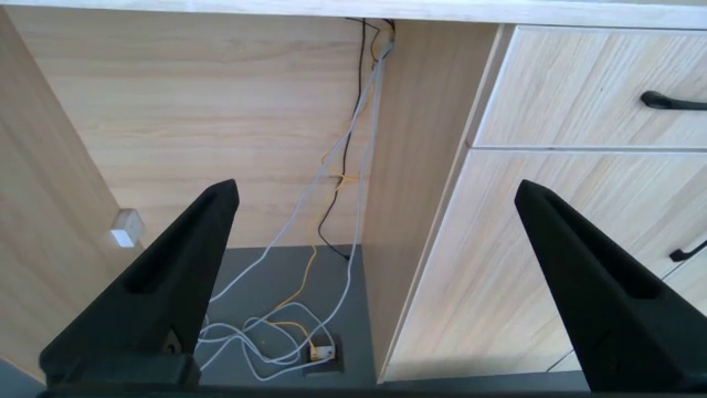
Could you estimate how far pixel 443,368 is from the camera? 855 mm or so.
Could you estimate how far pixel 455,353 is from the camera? 795 mm or so.
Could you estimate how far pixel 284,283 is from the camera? 1177 mm or so.
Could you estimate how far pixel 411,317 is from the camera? 665 mm or so.
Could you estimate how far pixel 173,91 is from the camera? 849 mm or so.
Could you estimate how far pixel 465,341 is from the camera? 746 mm or so.
